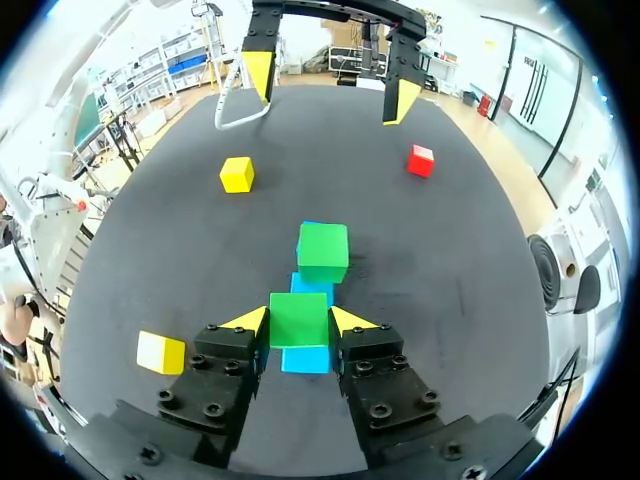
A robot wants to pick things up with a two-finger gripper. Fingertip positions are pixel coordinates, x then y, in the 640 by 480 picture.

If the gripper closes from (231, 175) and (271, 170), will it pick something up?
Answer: No

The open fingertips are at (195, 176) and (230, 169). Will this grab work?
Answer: No

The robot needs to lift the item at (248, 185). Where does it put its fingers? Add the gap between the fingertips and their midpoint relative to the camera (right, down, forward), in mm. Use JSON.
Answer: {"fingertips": [[214, 182], [267, 177]], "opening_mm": 69, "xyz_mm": [-79, -63, 239]}

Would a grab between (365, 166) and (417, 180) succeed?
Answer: No

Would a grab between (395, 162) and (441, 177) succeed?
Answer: Yes

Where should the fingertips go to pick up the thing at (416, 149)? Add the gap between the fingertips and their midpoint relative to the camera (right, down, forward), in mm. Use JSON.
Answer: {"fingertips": [[393, 154], [442, 181]], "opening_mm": 79, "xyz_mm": [152, -89, 249]}

